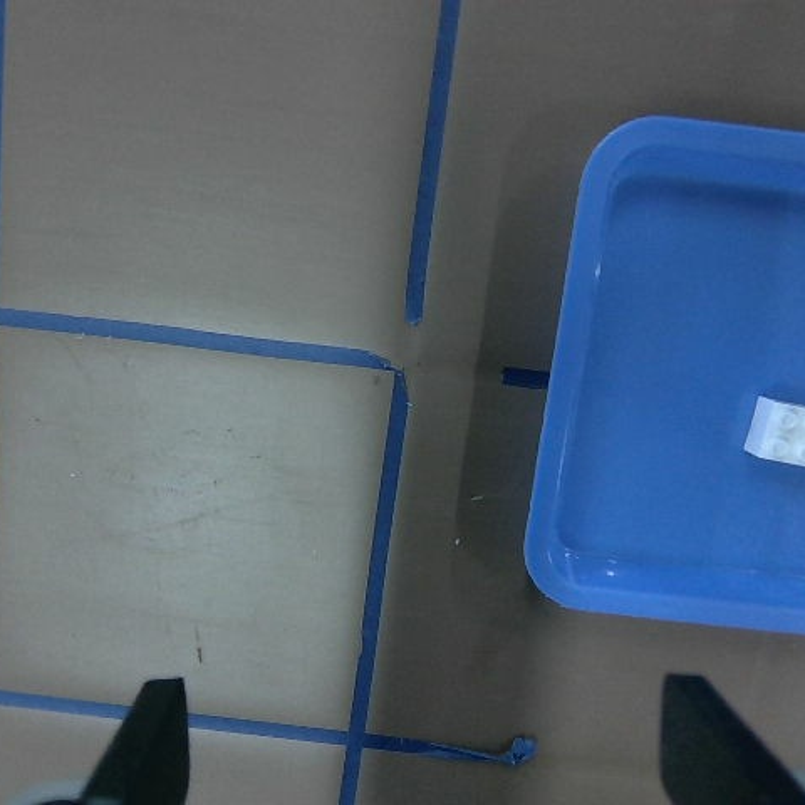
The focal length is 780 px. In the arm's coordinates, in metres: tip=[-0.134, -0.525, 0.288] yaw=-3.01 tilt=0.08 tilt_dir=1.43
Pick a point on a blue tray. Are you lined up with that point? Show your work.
Blue tray: at (735, 277)
Where the gripper would land: (400, 411)
Offset right in the picture ≈ 0.185 m
Offset up in the picture ≈ 0.074 m
Picture right, in the arm's axes = (cos(yaw), sin(yaw)) = (cos(-3.01), sin(-3.01)) = (-0.991, -0.131)
Picture up, in the arm's axes = (-sin(yaw), cos(yaw)) = (0.131, -0.991)
Move = offset right · picture right + offset up · picture up = 0.185 · (-0.991, -0.131) + 0.074 · (0.131, -0.991) = (-0.174, -0.098) m
Target = tip + move = (-0.134, -0.525) + (-0.174, -0.098) = (-0.308, -0.623) m
Length of the move = √((-0.174)² + (-0.098)²) = 0.200 m
Lined up (within 0.02 m)? 0.200 ≥ 0.02, so no
